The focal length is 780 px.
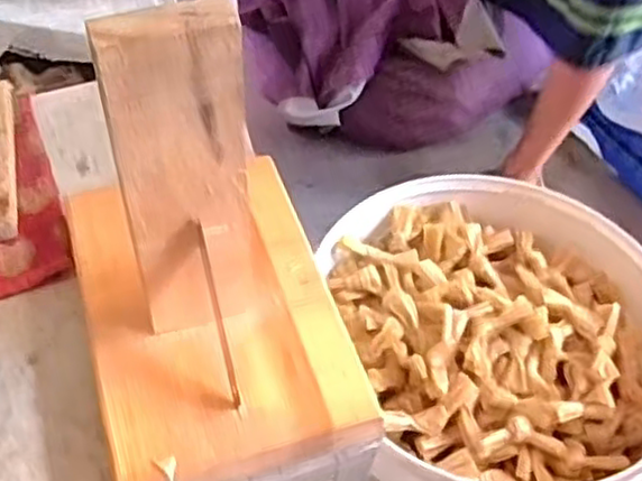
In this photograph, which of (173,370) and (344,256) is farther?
(344,256)

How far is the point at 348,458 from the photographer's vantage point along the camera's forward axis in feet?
1.49

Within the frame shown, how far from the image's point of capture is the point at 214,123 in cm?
33.6

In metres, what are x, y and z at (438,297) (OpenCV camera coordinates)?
(0.092, 0.046, 0.631)

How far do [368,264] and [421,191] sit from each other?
0.302 feet

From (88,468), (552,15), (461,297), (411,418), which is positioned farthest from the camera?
(552,15)

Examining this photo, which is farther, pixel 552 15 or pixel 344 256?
pixel 552 15

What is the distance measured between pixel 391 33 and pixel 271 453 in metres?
0.79

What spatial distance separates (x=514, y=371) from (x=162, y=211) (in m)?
0.34

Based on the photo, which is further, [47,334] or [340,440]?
[47,334]

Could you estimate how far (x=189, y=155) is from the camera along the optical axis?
1.129 feet

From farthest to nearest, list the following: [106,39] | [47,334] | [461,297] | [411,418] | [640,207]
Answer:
[640,207] > [461,297] > [411,418] > [47,334] > [106,39]

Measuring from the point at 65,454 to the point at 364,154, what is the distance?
886 mm

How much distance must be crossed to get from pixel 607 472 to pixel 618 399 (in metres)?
0.07

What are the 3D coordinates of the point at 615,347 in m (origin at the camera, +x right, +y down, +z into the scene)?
(0.228, 0.083, 0.628)

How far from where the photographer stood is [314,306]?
45.1 centimetres

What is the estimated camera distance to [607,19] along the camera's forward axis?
94.4 cm

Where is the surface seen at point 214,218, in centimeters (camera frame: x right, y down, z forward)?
(-5.2, -1.1, 38.0)

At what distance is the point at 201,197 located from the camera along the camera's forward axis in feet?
1.20

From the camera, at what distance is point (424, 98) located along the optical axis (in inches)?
44.45

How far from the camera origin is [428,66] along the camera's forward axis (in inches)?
42.94

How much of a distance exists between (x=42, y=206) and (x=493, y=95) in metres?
0.81

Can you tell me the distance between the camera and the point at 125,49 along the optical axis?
0.29m
